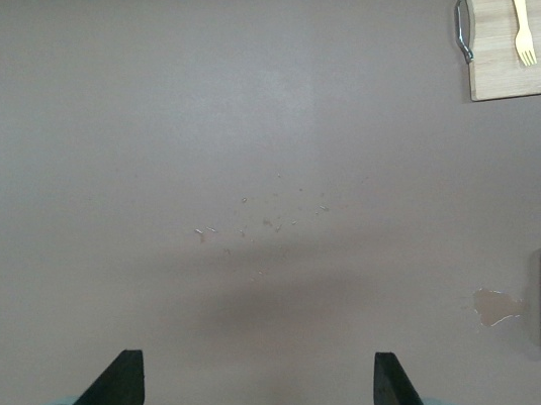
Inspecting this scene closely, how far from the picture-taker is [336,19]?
1.957 feet

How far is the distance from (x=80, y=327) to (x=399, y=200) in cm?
56.6

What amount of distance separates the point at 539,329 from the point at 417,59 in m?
0.513

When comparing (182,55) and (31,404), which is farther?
(31,404)

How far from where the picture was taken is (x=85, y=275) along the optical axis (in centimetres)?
64.0

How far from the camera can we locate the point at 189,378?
66.4 centimetres

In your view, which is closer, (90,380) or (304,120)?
(304,120)

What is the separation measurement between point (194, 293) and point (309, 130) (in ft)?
1.061

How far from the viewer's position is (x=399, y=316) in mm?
654

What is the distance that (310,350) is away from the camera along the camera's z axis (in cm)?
66.0

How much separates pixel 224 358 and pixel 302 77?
478 millimetres

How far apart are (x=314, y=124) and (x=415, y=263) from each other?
0.929 feet

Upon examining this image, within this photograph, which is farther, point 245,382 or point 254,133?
point 245,382

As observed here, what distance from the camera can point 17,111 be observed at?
609 millimetres

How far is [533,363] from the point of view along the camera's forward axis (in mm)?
667

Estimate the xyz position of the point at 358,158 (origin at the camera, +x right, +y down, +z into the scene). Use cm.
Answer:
(14.0, -7.1, 62.2)

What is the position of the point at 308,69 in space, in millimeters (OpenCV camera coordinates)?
(59, -205, 605)

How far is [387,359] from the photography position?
0.144 m

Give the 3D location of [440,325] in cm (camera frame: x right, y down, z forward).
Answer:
(29.3, 21.3, 65.7)

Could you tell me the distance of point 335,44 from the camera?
601 millimetres

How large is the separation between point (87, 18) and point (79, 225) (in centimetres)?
31.3
